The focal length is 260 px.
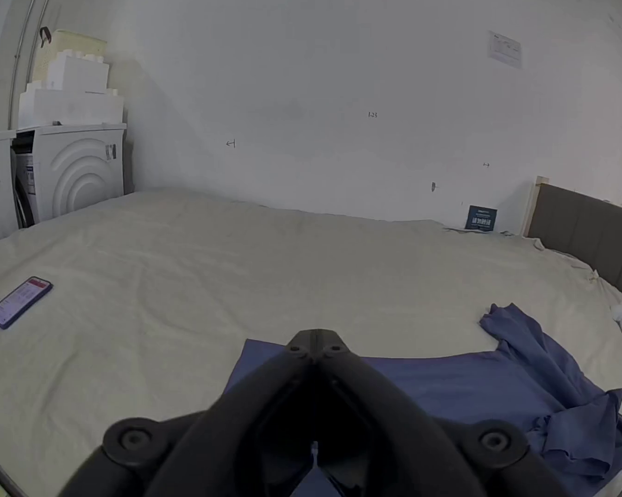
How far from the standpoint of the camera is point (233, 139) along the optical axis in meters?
1.127

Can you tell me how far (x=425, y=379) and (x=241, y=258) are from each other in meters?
0.472

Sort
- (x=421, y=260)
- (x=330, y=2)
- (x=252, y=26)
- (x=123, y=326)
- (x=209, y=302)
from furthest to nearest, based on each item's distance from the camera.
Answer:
(x=252, y=26)
(x=330, y=2)
(x=421, y=260)
(x=209, y=302)
(x=123, y=326)

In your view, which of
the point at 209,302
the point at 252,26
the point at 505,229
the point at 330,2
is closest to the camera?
the point at 209,302

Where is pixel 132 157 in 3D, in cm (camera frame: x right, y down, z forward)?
(-101.5, -48.4, 120.2)

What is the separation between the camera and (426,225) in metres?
1.094

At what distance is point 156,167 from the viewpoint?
1211mm

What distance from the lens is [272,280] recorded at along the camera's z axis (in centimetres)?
55.4

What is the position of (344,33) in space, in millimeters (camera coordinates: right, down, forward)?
(149, -947, 891)

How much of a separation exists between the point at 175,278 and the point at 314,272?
30.6 centimetres

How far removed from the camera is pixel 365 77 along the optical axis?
3.172 feet

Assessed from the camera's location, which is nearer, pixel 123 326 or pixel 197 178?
pixel 123 326

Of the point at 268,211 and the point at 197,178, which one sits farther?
the point at 197,178

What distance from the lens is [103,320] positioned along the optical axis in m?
0.345

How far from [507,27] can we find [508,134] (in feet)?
1.973

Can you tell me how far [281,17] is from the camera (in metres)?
0.879

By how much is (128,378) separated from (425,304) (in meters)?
0.542

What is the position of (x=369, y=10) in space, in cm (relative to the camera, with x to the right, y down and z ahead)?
(26.6, -106.5, 82.8)

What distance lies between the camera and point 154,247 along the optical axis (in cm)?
59.7

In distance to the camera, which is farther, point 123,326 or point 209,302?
point 209,302

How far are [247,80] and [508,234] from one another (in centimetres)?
146.2

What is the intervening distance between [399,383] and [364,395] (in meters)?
0.316

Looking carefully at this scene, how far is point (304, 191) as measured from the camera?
118.8 cm
